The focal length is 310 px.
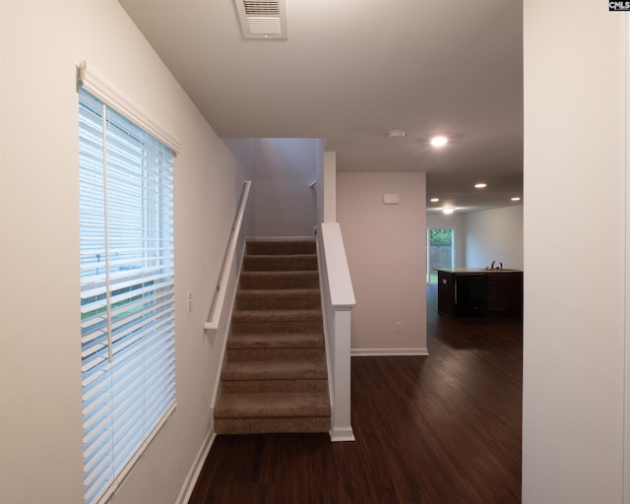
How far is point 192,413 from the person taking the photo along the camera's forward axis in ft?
6.56

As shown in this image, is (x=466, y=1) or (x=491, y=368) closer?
(x=466, y=1)

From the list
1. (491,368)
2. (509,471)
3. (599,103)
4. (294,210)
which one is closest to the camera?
(599,103)

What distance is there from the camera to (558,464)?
37.0 inches

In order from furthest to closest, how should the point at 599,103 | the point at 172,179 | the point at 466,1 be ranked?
the point at 172,179 > the point at 466,1 > the point at 599,103

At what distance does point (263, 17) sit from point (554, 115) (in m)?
1.11

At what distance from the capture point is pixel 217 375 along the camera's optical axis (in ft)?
8.44

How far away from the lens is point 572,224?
0.89m

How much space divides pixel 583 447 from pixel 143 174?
185 centimetres

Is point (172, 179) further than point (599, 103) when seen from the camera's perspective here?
Yes

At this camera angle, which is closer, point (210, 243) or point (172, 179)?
point (172, 179)

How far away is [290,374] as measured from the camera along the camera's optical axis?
2.68 metres

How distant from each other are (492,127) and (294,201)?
326cm

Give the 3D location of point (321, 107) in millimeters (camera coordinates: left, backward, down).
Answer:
(-42, -2062, -957)

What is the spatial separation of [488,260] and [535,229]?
10173 millimetres

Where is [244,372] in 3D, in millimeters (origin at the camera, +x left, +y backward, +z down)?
(604, -2668, 1035)

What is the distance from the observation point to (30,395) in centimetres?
79

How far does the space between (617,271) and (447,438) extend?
221 cm

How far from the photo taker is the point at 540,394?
1013 mm

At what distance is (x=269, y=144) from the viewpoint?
5078 millimetres

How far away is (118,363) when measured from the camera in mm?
1193

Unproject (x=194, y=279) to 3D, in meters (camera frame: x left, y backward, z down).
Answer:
(0.78, -2.02, 0.18)

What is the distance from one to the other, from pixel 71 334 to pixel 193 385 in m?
1.25
